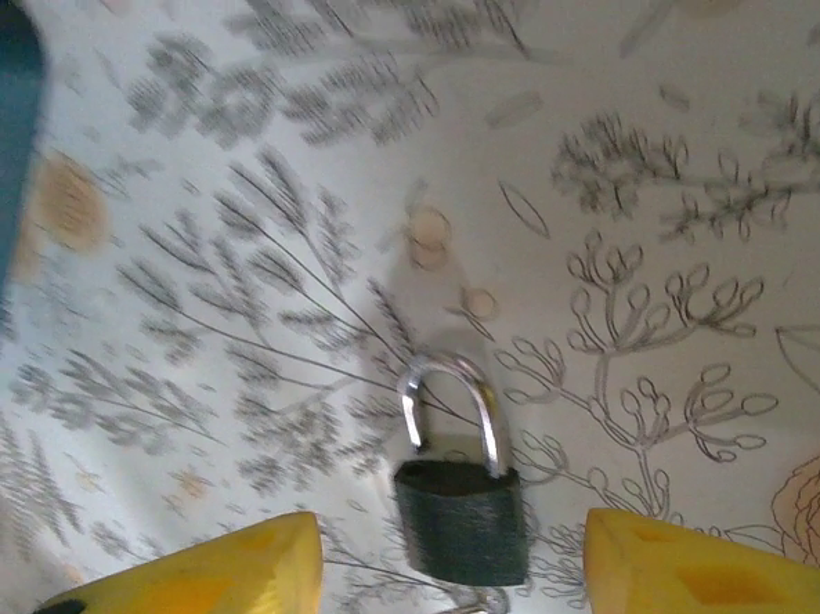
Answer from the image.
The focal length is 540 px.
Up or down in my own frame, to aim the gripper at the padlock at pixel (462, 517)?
Down.

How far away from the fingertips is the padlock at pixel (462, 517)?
About 3.4 centimetres.

